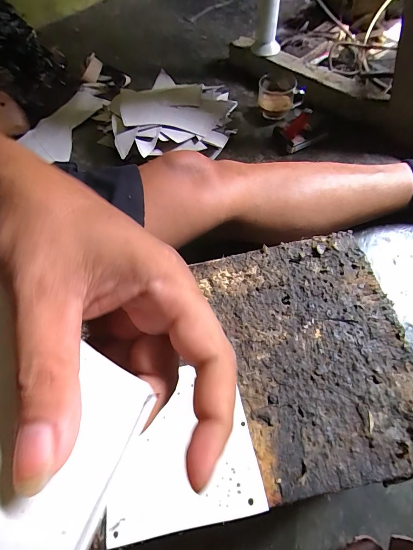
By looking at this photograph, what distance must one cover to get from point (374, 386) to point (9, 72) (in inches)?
32.56

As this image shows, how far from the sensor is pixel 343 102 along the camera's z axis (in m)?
0.643

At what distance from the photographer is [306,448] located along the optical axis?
215 millimetres

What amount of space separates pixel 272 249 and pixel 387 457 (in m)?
0.181

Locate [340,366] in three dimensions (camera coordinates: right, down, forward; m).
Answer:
(0.103, 0.070, 0.243)

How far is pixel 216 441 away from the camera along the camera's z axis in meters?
0.115

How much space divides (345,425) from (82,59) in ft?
3.008

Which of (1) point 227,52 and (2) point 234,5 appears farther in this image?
(2) point 234,5

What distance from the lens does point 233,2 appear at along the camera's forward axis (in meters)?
0.884

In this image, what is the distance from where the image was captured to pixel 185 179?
1.287 feet

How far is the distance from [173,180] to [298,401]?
288 mm

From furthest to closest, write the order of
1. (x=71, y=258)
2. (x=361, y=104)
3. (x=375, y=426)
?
(x=361, y=104)
(x=375, y=426)
(x=71, y=258)

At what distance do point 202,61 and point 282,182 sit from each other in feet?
1.836

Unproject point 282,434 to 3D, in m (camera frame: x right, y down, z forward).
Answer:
(0.053, 0.112, 0.220)

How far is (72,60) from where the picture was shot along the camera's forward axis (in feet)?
2.531

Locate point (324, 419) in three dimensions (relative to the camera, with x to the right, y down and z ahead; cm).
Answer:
(8.4, 10.3, 22.4)

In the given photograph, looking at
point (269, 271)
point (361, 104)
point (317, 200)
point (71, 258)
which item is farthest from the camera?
point (361, 104)

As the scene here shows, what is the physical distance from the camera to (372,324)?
25.8cm

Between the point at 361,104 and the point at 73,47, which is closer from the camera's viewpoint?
the point at 361,104

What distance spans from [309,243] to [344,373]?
0.394ft

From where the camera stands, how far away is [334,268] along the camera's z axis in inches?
11.27

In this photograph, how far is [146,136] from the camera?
1.884 feet
